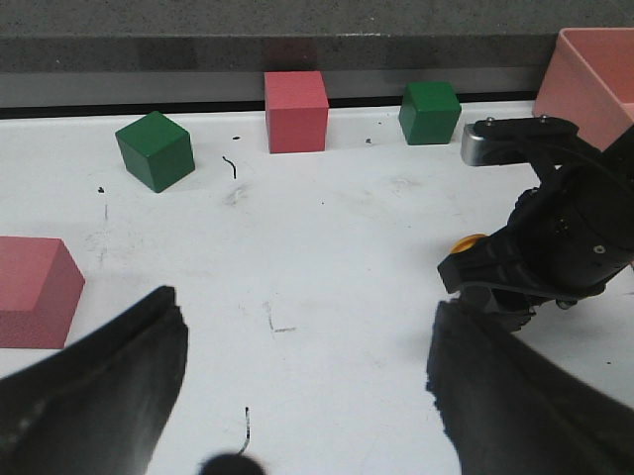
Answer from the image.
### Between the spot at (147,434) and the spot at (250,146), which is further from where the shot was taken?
The spot at (250,146).

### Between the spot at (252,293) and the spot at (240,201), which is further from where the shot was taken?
The spot at (240,201).

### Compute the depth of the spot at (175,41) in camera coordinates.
Approximately 48.0 cm.

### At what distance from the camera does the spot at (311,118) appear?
Approximately 48.6 cm.

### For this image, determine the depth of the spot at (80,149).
Approximately 50.0 cm.

